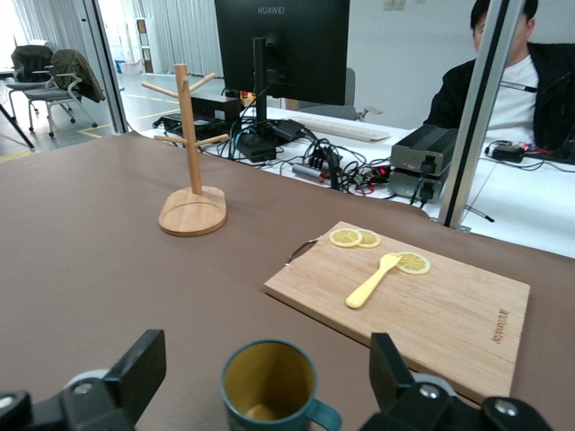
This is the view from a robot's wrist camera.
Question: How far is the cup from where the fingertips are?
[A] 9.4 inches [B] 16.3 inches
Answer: [A] 9.4 inches

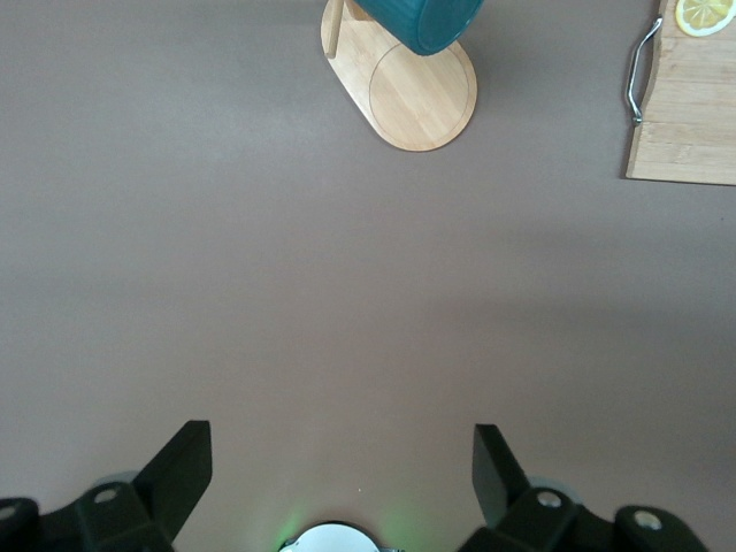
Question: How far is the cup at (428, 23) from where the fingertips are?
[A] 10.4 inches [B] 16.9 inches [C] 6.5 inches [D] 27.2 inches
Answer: [A] 10.4 inches

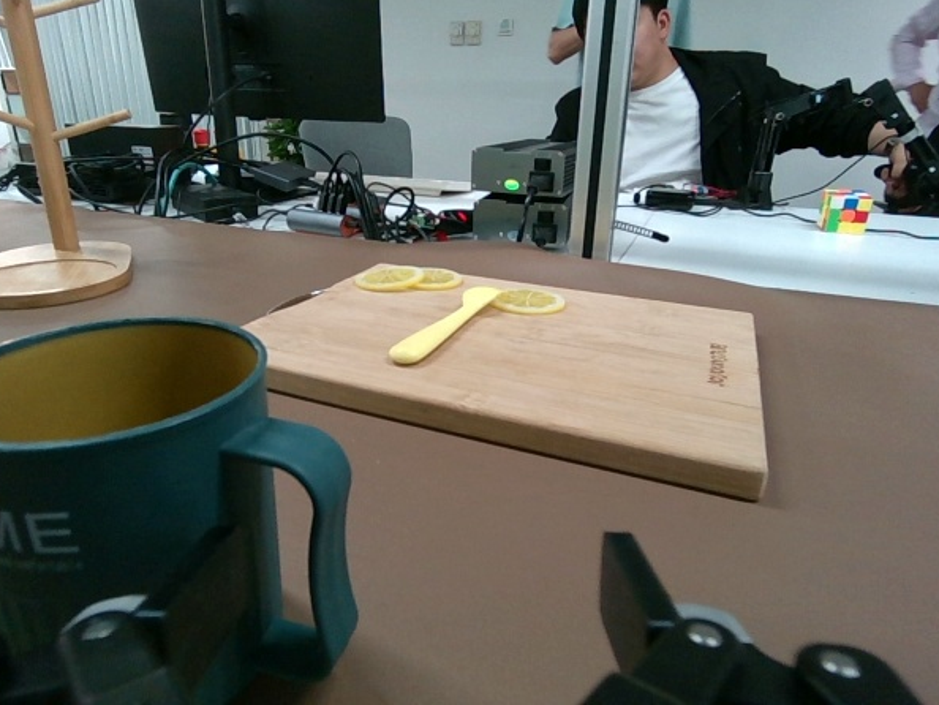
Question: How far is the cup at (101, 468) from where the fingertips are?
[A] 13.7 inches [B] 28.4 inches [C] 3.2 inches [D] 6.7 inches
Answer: [C] 3.2 inches

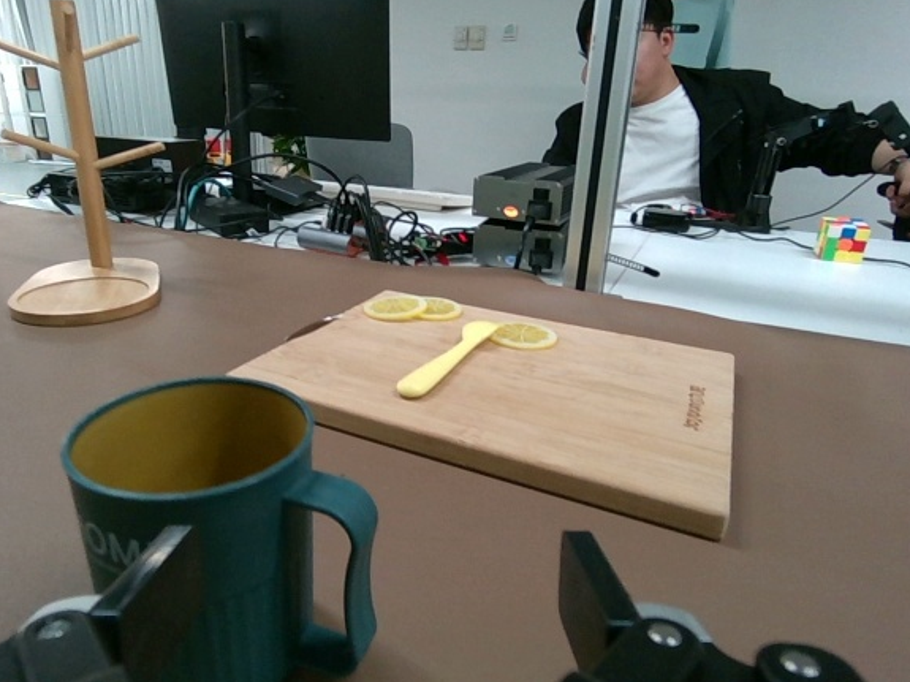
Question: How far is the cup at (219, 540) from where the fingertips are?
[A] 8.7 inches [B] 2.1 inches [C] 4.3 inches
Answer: [B] 2.1 inches

